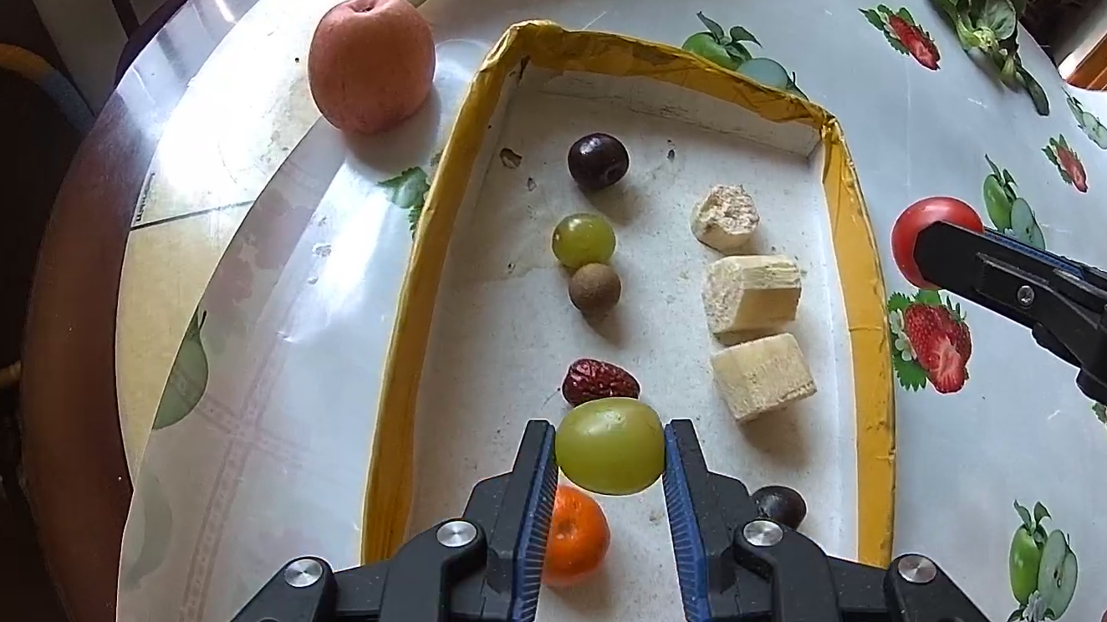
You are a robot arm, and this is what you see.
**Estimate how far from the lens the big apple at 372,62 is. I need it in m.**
Roughly 0.202 meters.

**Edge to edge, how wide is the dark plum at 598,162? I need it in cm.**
Roughly 2.8 centimeters.

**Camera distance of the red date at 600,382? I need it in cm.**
Roughly 19.1 centimeters.

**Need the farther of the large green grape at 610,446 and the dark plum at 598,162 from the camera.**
The dark plum.

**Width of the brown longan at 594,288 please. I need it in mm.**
Roughly 21 millimeters.

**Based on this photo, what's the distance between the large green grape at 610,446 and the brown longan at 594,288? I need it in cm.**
Roughly 10.0 centimeters.

